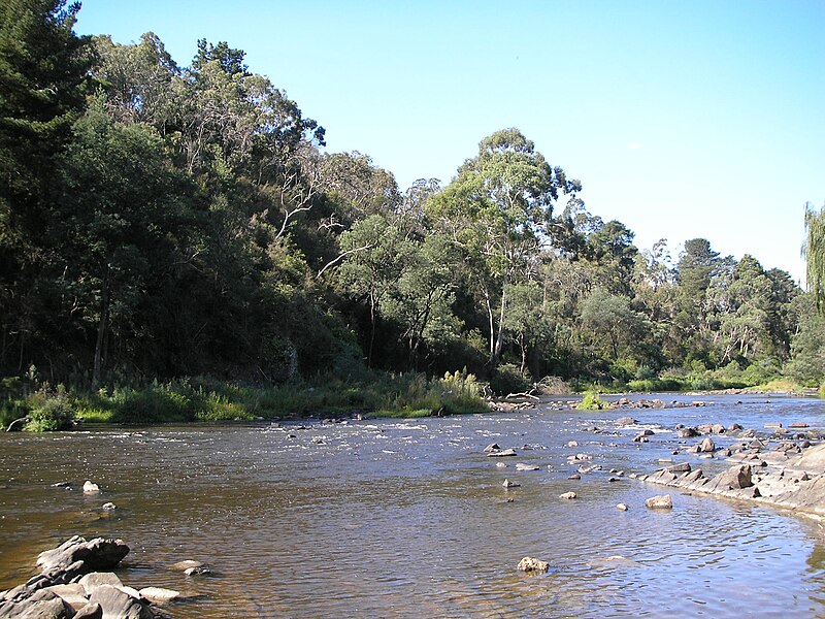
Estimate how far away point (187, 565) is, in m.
8.117
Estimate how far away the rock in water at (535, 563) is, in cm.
827.3
